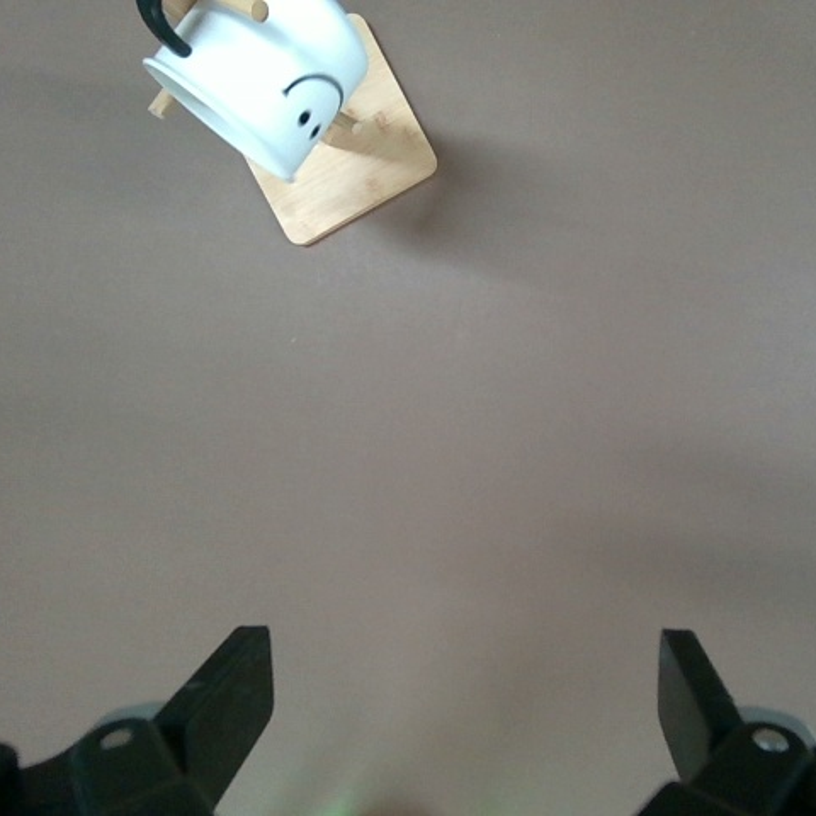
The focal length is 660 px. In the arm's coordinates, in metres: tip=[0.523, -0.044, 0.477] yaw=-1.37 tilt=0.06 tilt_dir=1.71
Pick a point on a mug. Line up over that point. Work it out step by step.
Mug: pixel (269, 84)
Spot straight below the gripper: (525, 437)
Gap right in the image: about -0.118 m
Gap up in the image: about 0.218 m
Image right, in the arm's axes = (cos(yaw), sin(yaw)) = (cos(-1.37), sin(-1.37)) = (0.199, -0.980)
Image up, in the arm's axes = (-sin(yaw), cos(yaw)) = (0.980, 0.199)
Move = gap right * image right + gap up * image up = -0.118 * (0.199, -0.980) + 0.218 * (0.980, 0.199) = (0.190, 0.159) m
Target = tip + move = (0.523, -0.044) + (0.190, 0.159) = (0.713, 0.115) m
Length of the move = sqrt(0.190^2 + 0.159^2) = 0.248 m
Already lined up (within 0.02 m)? 0.248 >= 0.02, so no
